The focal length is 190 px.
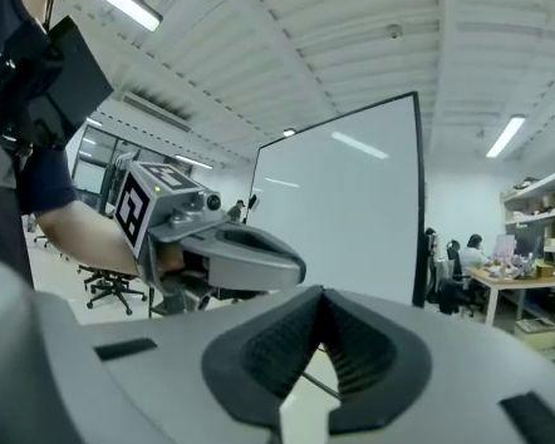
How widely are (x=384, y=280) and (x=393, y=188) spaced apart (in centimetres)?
33.1

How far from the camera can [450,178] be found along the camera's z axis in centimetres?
243.0

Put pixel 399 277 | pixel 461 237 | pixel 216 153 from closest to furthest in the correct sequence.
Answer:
pixel 399 277 < pixel 461 237 < pixel 216 153

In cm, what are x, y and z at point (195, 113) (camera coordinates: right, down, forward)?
(-167.9, -200.4, 327.3)

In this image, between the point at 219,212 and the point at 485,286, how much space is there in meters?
3.478

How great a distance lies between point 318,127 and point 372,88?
1663 mm

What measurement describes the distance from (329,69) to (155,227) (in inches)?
93.46

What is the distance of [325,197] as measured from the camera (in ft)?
2.779

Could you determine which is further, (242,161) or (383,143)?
(242,161)

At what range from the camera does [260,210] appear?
1.310m

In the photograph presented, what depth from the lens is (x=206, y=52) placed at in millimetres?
1705

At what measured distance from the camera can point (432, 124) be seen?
1.875 m

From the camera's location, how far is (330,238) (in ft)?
2.631

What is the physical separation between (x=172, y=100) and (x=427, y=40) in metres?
3.871

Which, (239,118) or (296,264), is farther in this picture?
(239,118)

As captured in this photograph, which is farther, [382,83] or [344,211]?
[382,83]

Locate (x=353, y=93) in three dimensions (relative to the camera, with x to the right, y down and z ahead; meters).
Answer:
(0.933, -1.669, 1.961)

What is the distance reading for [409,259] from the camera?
52.3cm

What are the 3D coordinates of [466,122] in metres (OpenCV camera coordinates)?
(2.738, -1.400, 1.654)

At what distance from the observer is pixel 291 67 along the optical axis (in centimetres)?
157.4

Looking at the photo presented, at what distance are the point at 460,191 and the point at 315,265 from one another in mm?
3386

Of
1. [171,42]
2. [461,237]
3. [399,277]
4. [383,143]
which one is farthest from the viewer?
[461,237]

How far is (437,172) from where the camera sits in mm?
2564
